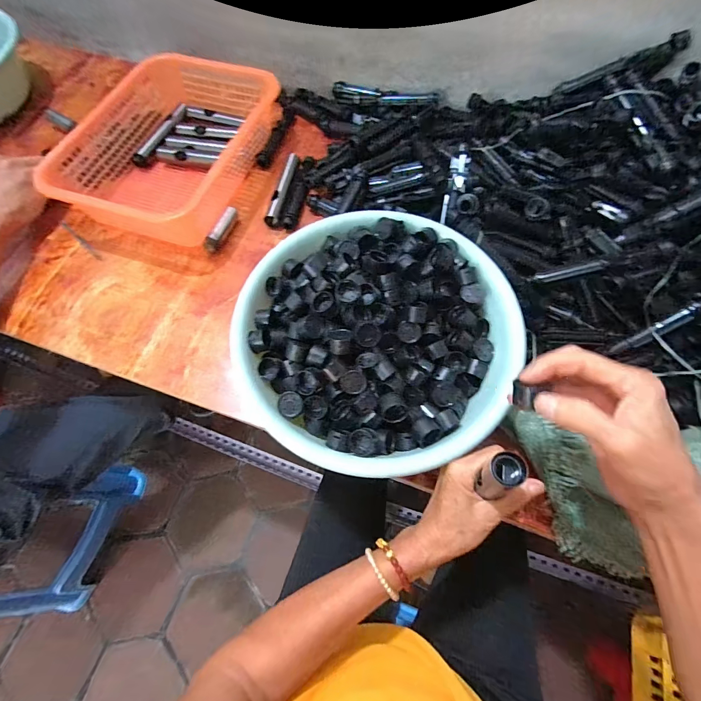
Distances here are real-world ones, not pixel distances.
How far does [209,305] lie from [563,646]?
1093 millimetres

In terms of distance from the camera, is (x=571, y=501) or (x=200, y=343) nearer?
(x=571, y=501)

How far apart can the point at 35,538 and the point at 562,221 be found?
4.443 ft

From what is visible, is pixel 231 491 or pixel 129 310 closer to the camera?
pixel 129 310

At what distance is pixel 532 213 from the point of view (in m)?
0.436

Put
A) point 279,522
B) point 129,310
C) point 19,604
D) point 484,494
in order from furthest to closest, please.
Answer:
point 279,522 > point 19,604 > point 129,310 > point 484,494

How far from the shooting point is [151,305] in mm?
517

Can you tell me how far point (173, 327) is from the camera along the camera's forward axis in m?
0.501

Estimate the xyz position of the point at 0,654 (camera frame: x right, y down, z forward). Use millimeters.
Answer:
(-862, 749, 905)

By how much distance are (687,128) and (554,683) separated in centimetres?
110.7

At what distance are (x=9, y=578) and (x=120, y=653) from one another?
0.348 metres

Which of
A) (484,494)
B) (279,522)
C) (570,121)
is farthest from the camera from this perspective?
(279,522)

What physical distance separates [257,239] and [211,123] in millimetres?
262

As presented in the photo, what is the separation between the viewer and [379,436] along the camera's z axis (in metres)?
0.357

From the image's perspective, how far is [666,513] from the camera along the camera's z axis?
0.227 meters

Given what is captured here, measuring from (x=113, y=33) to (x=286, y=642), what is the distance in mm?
1025

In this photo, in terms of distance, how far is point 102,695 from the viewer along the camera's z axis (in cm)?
87.1

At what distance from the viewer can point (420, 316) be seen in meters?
0.400

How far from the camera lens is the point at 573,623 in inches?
34.46

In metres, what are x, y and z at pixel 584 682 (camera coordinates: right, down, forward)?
(0.521, 0.738, 0.818)

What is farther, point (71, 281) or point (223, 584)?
point (223, 584)

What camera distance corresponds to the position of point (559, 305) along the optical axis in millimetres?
448

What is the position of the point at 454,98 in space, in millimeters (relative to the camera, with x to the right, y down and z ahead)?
(172, -418, 610)
